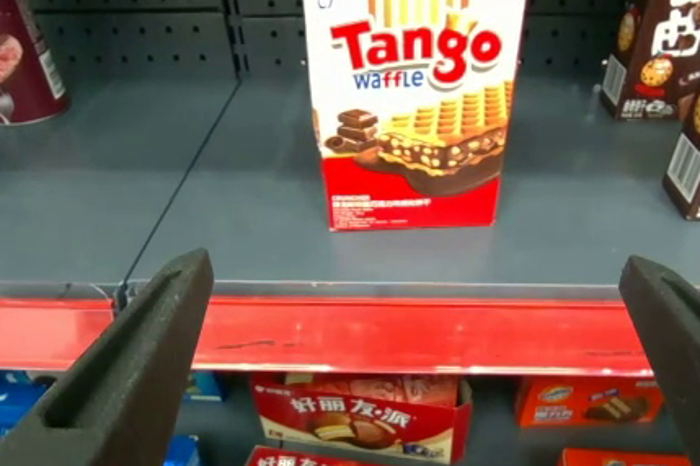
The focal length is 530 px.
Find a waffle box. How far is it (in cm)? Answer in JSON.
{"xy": [415, 98], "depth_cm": 28.7}
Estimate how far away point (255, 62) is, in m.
0.50
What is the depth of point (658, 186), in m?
0.36
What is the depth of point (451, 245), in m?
0.33
